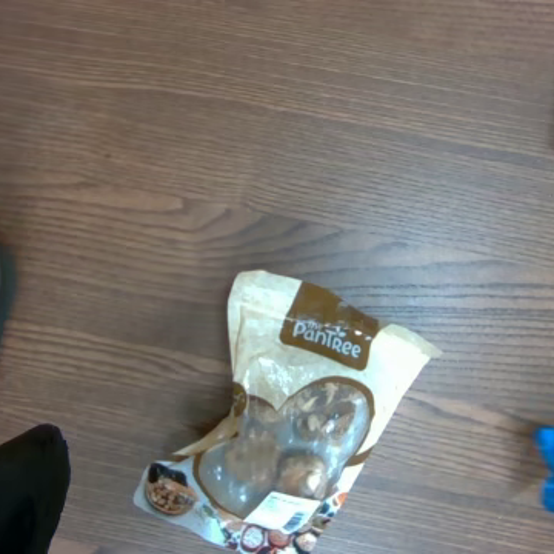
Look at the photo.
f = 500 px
<question>What left-right and up-down translation of the end effector aligns it with the packet at (x=253, y=487), leaving depth alone? In centimetres, please. Count right and up as positive.</question>
<answer>(-4.9, -20.2)</answer>
<question>If the end effector travels 20 centimeters straight along where it's pointed, does it stop short of the packet at (x=253, y=487)? Return a boolean.</question>
<answer>false</answer>
